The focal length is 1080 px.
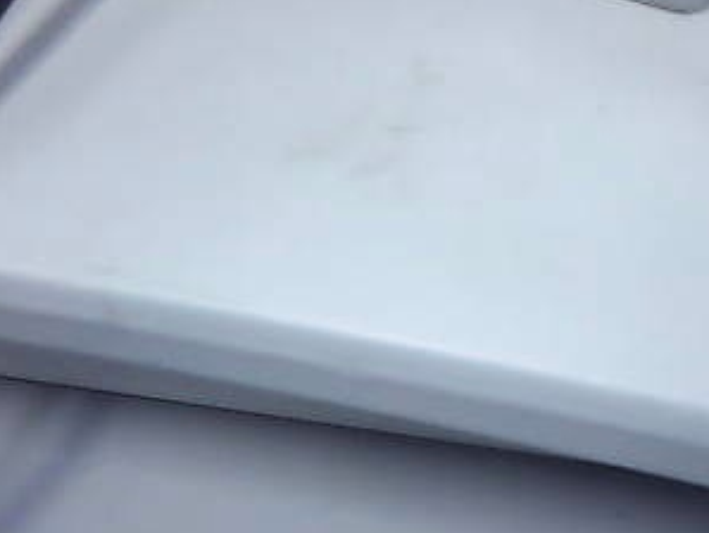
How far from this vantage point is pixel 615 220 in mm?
147

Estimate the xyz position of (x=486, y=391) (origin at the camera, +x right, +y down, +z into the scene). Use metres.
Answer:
(0.017, 0.016, 0.135)

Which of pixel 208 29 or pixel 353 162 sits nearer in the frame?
pixel 353 162

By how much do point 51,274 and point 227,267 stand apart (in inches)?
1.01

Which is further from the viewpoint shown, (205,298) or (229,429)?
(229,429)

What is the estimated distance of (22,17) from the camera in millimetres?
199

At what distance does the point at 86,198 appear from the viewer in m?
0.165

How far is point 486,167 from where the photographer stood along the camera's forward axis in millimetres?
157

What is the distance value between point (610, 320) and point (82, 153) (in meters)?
0.085

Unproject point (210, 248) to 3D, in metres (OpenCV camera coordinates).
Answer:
(-0.020, -0.002, 0.154)

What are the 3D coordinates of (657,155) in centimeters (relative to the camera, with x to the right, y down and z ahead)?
(4.4, -1.6, 15.4)

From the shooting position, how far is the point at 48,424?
19.8 cm

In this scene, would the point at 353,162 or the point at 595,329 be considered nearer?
the point at 595,329

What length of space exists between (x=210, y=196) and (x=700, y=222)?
70 mm

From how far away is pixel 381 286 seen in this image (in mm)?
145

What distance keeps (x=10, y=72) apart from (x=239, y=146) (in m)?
0.046

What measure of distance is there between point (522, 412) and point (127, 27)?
101mm

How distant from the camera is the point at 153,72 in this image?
0.183 metres

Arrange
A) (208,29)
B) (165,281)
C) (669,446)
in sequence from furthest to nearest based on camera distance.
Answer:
(208,29) → (165,281) → (669,446)

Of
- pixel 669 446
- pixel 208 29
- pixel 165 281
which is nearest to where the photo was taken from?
pixel 669 446

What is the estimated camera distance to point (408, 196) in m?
0.155

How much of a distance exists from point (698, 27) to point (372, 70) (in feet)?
0.173

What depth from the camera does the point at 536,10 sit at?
181mm
